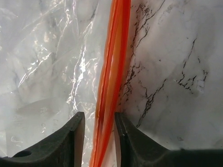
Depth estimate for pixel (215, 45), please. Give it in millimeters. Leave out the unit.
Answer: 101
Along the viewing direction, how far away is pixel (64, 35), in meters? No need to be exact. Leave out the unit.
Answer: 0.16
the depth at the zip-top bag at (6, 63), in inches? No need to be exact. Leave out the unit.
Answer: 9
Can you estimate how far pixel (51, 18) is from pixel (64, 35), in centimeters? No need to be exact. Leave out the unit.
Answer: 2
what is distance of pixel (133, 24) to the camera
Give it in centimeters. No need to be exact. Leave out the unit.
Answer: 12
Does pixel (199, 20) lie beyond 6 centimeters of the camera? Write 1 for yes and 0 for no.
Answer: 1
